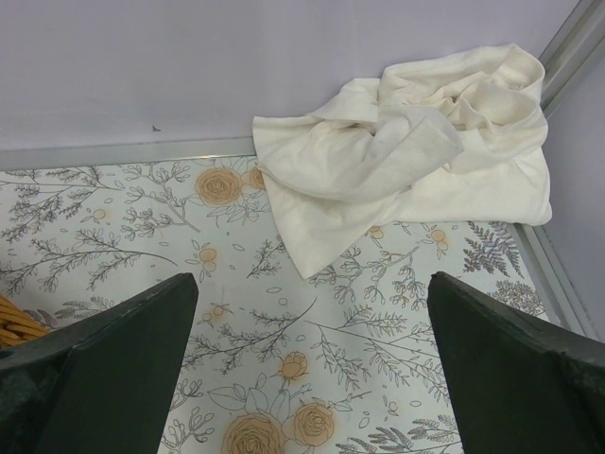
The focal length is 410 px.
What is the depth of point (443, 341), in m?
0.132
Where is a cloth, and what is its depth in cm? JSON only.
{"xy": [415, 151], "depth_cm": 26.9}
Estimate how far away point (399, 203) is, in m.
0.338
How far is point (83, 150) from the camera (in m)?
0.359
